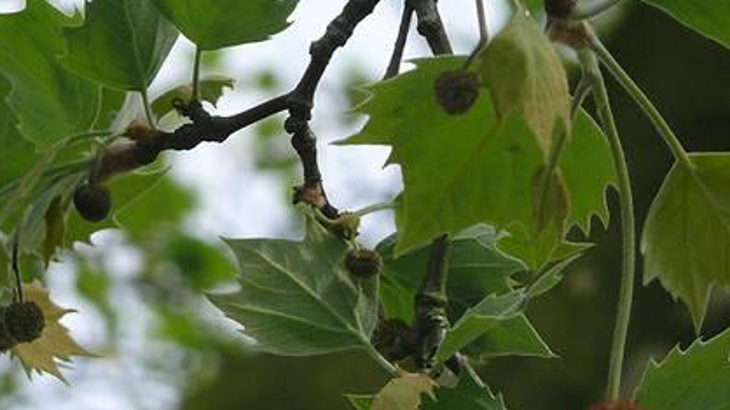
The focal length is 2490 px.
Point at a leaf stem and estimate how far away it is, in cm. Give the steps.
Location: (624, 220)
Endpoints: (589, 49), (631, 388)
Apparent size = √((631 - 589)² + (388 - 49)²) = 342 px
Real size ≈ 7.3 cm
Distance = focal length · real size / apparent size = 2490 · 7.3 / 342 = 53.1 cm
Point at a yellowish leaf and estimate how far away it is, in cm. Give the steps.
Location: (528, 79)
Endpoints: (507, 25), (550, 152)
Apparent size = √((550 - 507)² + (152 - 25)²) = 134 px
Real size ≈ 2.7 cm
Distance = focal length · real size / apparent size = 2490 · 2.7 / 134 = 50.2 cm
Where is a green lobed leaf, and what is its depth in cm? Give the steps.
Location: (475, 163)
Endpoints: (364, 128), (605, 208)
Apparent size = √((605 - 364)² + (208 - 128)²) = 254 px
Real size ≈ 5.6 cm
Distance = focal length · real size / apparent size = 2490 · 5.6 / 254 = 54.9 cm
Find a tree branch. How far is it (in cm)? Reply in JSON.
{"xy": [273, 105], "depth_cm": 55.5}
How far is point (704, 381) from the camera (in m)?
0.580
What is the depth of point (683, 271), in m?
0.579
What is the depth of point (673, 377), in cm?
57.9
